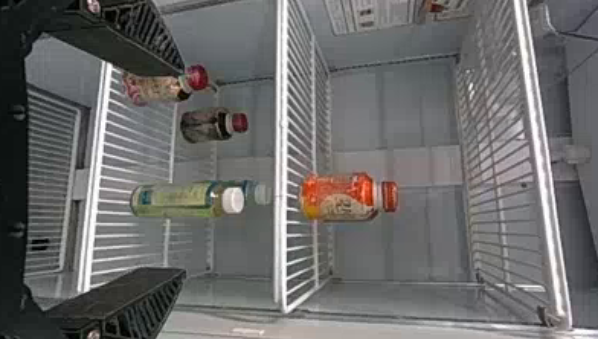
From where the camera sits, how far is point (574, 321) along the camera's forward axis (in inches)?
13.56

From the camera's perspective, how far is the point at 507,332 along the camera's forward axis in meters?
0.337

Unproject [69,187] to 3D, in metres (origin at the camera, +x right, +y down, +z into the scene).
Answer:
(-0.626, 0.048, 0.910)

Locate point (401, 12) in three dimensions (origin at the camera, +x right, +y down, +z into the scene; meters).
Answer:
(0.176, -0.267, 0.558)

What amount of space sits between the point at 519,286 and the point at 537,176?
155mm

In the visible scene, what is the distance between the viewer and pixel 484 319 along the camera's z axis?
0.377 m

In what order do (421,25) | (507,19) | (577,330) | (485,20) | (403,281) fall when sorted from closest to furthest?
(577,330) → (507,19) → (485,20) → (421,25) → (403,281)

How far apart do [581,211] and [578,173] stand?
71 mm

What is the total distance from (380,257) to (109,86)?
23.19 inches

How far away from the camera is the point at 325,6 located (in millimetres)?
545

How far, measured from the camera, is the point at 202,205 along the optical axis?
501 millimetres

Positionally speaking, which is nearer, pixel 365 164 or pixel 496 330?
pixel 496 330

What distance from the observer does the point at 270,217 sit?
2.503 ft

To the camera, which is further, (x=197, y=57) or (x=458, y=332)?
(x=197, y=57)

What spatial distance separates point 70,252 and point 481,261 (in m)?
0.997

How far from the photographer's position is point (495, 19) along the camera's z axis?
1.471ft

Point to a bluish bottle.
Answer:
(244,188)

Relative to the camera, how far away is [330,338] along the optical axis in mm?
330
